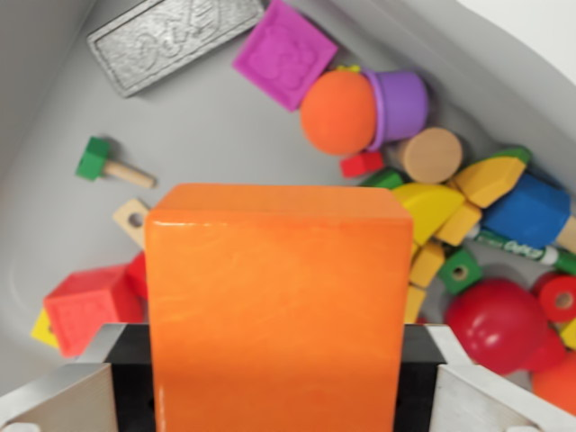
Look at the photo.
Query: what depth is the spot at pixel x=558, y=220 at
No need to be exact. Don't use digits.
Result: thirty-four centimetres
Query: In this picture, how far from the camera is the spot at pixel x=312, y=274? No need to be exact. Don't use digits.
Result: eight centimetres
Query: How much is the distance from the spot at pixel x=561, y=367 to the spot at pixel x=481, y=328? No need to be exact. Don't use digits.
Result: eleven centimetres
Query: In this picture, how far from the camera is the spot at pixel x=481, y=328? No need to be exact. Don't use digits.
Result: thirty-six centimetres
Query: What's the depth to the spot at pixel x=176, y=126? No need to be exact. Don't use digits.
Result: thirty-nine centimetres
